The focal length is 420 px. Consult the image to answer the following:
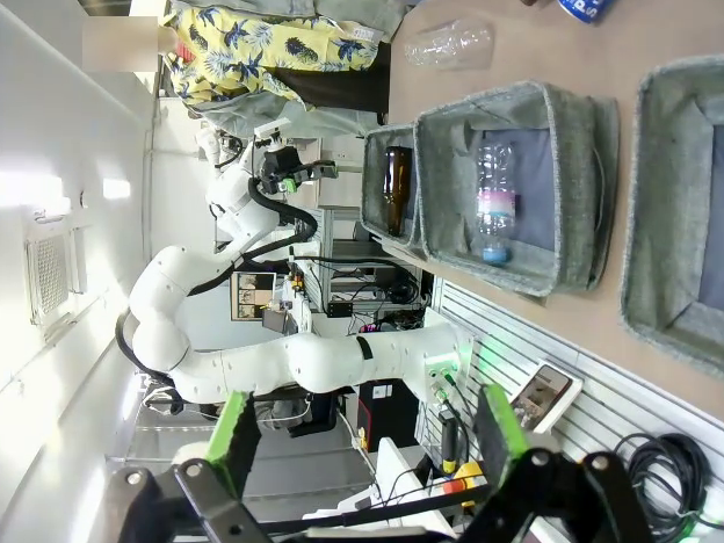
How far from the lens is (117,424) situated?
3.62 m

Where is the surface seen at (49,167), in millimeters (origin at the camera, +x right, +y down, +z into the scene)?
(-2292, -775, 2402)

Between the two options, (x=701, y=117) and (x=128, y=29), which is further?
(x=128, y=29)

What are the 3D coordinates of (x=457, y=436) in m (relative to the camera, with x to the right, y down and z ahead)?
(0.222, 0.382, 0.900)

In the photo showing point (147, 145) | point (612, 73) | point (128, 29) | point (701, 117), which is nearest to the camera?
point (701, 117)

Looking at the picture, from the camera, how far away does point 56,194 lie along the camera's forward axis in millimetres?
2491

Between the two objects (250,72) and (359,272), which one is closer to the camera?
(250,72)

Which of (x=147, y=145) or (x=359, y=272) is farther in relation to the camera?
(x=147, y=145)

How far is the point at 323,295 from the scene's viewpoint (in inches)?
92.65

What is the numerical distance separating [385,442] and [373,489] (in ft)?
0.55

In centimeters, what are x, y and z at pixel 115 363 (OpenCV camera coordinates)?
(-264.2, 97.9, 387.4)

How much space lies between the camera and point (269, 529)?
19.80 inches

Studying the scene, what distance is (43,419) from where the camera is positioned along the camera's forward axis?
6.920ft

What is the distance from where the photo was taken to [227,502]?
82 millimetres

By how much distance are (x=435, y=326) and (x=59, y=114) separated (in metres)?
3.23

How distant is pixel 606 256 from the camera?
0.41 meters

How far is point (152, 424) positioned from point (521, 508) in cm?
487.2

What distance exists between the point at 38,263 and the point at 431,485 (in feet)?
8.92

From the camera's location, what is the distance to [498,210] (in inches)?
21.07

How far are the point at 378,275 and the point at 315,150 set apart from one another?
0.88 m

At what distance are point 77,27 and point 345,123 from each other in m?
3.02

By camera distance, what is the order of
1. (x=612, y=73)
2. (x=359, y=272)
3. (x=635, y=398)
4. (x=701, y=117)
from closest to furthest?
1. (x=701, y=117)
2. (x=612, y=73)
3. (x=635, y=398)
4. (x=359, y=272)

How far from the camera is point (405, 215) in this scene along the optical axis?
0.90m
